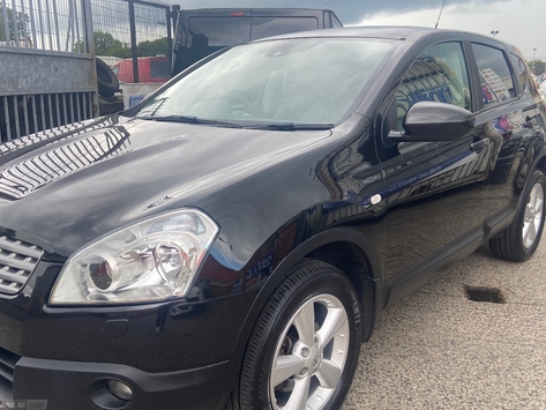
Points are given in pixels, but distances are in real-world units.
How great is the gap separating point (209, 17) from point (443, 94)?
15.1ft

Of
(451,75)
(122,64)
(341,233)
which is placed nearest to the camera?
(341,233)

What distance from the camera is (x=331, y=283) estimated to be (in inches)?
83.7

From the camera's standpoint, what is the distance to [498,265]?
4275 mm

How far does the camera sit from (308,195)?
204cm

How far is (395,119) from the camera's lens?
8.54ft

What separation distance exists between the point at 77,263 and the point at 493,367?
2.10 meters

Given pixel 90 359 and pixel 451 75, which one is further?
pixel 451 75

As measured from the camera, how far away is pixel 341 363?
230 centimetres

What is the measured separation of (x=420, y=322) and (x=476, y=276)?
0.97 meters

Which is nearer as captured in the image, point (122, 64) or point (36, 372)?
point (36, 372)

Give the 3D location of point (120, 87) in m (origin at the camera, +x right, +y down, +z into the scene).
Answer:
(-2.05, -1.59, 7.48)

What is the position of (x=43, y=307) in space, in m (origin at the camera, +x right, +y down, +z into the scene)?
(-0.69, 0.31, 1.67)

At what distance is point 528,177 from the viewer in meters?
4.02

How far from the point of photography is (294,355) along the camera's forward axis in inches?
81.0

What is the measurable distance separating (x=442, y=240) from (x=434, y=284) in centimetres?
99

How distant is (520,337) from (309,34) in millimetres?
2071

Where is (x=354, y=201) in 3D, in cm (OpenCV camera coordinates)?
(32, -1, 223)

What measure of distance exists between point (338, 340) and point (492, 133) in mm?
1812

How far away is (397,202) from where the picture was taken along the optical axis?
2.50 meters

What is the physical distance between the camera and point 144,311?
1631mm

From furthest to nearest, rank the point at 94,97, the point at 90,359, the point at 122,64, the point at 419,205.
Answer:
the point at 122,64
the point at 94,97
the point at 419,205
the point at 90,359
